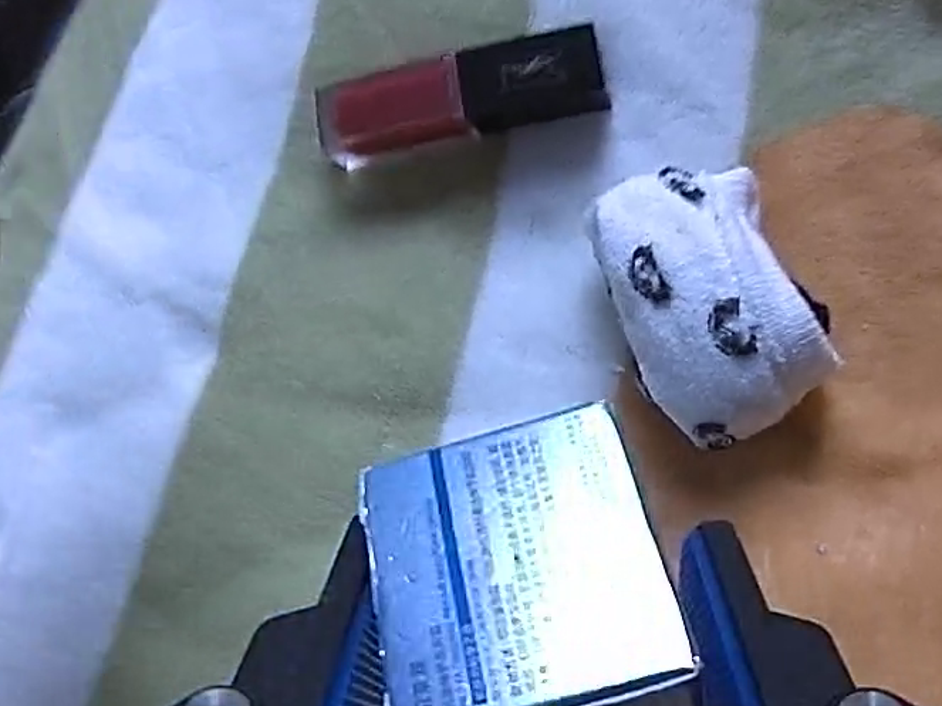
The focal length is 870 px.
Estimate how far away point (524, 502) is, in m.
0.099
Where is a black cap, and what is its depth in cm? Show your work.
Location: (544, 80)
Endpoints: (461, 94), (601, 65)
Size in the image = √((601 − 461)² + (94 − 65)²) = 143 px
Actual size ≈ 3.9 cm
Distance = focal length × actual size ÷ size in the image = 870 × 3.9 ÷ 143 = 23.7 cm
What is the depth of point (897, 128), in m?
0.221
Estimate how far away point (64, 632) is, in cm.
21.1
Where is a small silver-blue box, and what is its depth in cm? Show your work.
Location: (526, 607)
Endpoints: (382, 653), (667, 572)
Size in the image = √((667 − 382)² + (653 − 572)²) = 296 px
Actual size ≈ 3.2 cm
Distance = focal length × actual size ÷ size in the image = 870 × 3.2 ÷ 296 = 9.4 cm
